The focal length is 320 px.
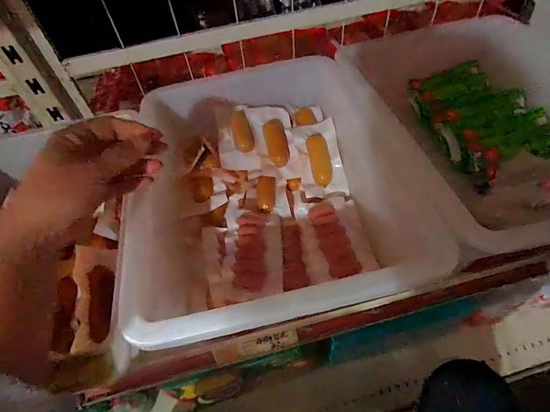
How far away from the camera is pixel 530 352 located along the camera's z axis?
0.715m

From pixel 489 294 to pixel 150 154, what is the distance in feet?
2.284

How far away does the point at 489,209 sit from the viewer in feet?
1.086

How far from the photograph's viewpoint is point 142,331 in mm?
247

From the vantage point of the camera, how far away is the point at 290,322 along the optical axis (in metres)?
0.339

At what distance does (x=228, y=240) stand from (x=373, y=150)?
188 millimetres

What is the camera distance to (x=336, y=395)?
71.3cm

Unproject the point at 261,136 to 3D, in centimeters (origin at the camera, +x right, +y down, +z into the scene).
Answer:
(-1.9, -9.5, 43.9)

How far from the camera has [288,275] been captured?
0.344 metres

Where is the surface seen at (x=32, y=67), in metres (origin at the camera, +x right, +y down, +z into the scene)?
(-0.293, -0.168, 0.391)

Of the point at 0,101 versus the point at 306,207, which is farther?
the point at 0,101

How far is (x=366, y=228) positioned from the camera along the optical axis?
1.219 feet

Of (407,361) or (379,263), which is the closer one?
(379,263)

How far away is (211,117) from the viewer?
0.443m

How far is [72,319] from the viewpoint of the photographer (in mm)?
294

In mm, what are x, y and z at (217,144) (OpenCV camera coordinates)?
(-76, -82, 430)

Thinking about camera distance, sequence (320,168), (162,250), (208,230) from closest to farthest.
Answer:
1. (162,250)
2. (208,230)
3. (320,168)

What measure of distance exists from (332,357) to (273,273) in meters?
0.494

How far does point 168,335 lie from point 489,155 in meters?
0.419

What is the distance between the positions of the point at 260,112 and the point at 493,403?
1.845 ft

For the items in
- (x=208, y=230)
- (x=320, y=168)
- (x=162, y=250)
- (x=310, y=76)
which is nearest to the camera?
(x=162, y=250)

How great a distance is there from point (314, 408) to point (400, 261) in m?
0.525

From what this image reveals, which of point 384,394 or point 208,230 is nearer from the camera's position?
point 208,230
